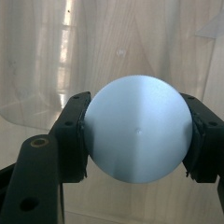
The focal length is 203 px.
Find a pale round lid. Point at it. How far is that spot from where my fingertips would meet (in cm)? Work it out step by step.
Where the fingertips would meet: pixel (134, 115), depth ≈ 11.2 cm
Pale round lid: pixel (138, 128), depth ≈ 8.4 cm
Ahead = object depth - fingertip depth = 8.4 - 11.2 = -2.8 cm
Right of the fingertips ≈ -0.1 cm
Down from the fingertips ≈ 0.5 cm
Total distance = √(ahead² + right² + down²) = √((-2.8)² + (-0.1)² + 0.5²) = 2.8 cm
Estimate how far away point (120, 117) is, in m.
0.084
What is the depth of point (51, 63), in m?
0.164
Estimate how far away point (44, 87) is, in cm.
16.8
